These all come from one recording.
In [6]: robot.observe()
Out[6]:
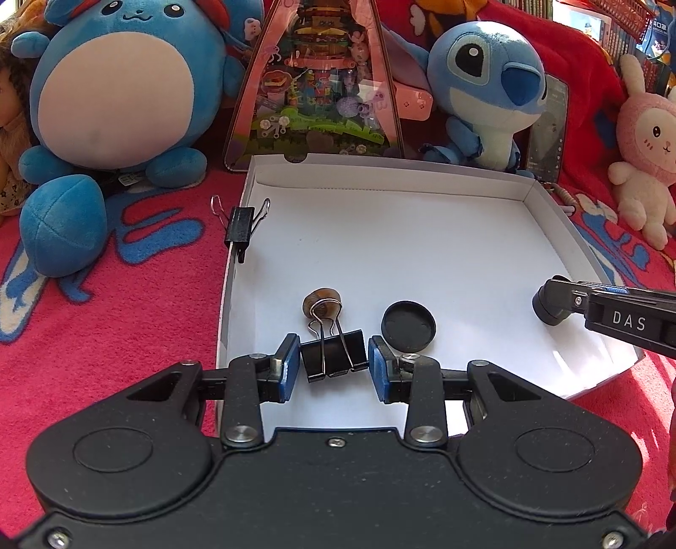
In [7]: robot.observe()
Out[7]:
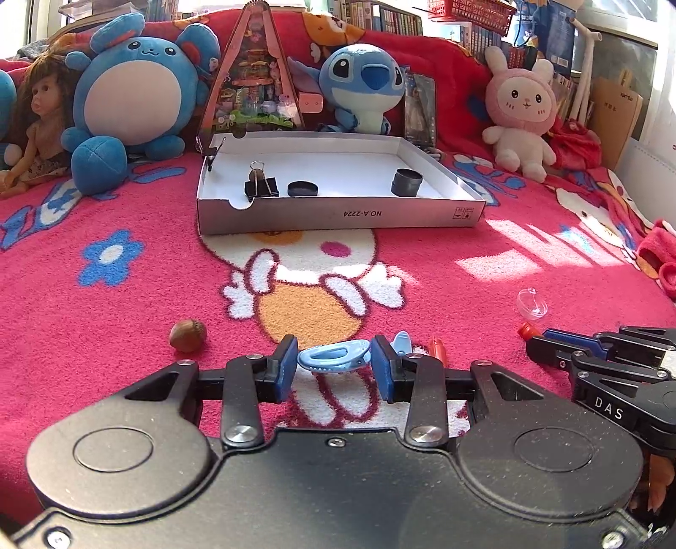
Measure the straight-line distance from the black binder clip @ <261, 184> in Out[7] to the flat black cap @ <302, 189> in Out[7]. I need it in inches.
2 inches.

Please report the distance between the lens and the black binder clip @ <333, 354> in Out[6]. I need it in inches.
6 inches.

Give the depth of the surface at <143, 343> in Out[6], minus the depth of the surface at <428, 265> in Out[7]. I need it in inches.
-4 inches.

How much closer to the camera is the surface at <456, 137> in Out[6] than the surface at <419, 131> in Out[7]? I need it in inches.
11 inches.

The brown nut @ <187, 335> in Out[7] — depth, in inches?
6 inches.

